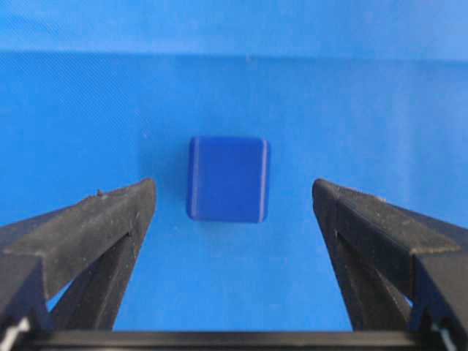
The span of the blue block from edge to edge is 37 millimetres.
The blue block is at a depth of 221 millimetres.
